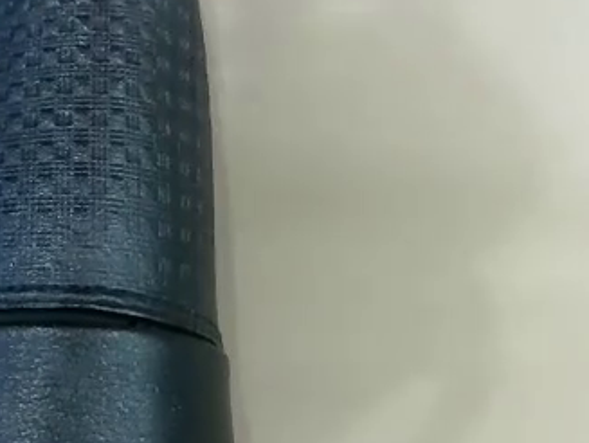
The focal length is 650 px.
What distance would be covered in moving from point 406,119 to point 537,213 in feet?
0.169

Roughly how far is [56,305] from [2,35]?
5.1 centimetres

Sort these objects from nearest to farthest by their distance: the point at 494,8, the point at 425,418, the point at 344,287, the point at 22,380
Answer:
the point at 22,380 < the point at 494,8 < the point at 344,287 < the point at 425,418

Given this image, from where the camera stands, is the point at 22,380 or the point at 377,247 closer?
the point at 22,380

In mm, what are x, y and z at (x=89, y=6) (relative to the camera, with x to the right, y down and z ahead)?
(-37, -41, 113)

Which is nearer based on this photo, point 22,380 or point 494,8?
point 22,380

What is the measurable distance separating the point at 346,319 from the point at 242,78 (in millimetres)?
76

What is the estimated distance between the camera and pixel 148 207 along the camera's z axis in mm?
112

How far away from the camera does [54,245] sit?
0.340 ft

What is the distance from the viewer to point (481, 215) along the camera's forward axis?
0.187 meters

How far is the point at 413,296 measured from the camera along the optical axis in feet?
0.630

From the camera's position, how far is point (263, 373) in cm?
19.4

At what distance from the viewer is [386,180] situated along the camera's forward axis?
179 mm

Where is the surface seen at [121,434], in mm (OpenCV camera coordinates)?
(-26, 32, 94)

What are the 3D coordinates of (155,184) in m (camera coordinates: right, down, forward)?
(-0.024, -0.007, 0.114)

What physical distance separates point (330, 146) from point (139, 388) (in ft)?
0.308

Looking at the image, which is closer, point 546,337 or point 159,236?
point 159,236

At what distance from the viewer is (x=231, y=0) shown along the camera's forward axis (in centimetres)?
15.8

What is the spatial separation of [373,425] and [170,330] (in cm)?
11.9

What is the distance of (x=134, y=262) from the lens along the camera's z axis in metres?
0.109

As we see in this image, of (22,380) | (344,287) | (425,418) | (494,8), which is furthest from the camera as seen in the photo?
(425,418)

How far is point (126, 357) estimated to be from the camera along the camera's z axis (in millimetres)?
101

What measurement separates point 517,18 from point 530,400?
0.416ft
